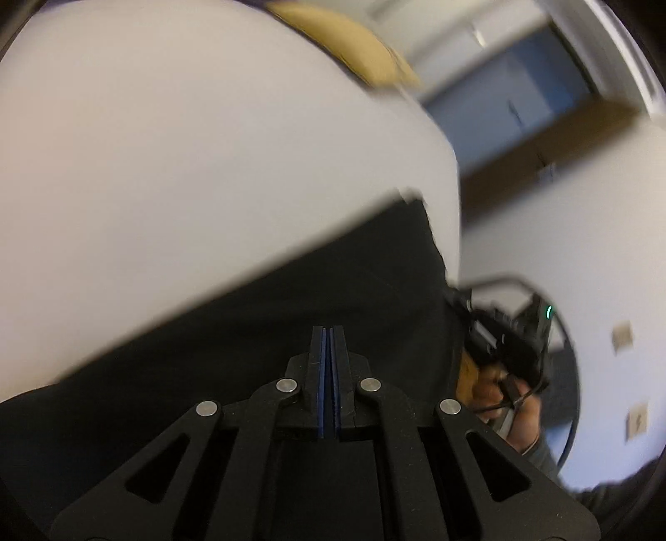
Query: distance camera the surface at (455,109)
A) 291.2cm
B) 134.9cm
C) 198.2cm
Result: C
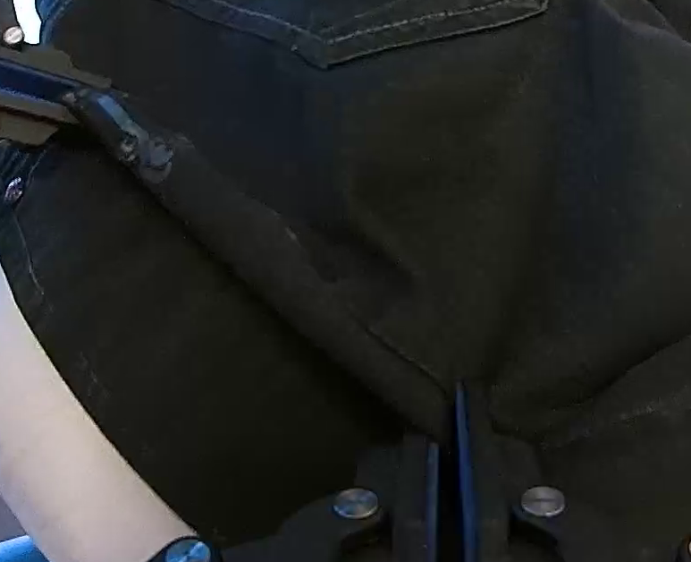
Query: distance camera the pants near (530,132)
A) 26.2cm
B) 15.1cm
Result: B
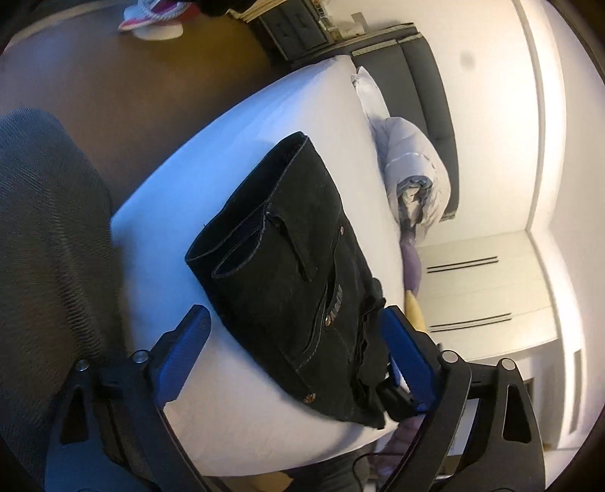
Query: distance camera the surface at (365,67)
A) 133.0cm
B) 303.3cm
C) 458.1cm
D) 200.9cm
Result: A
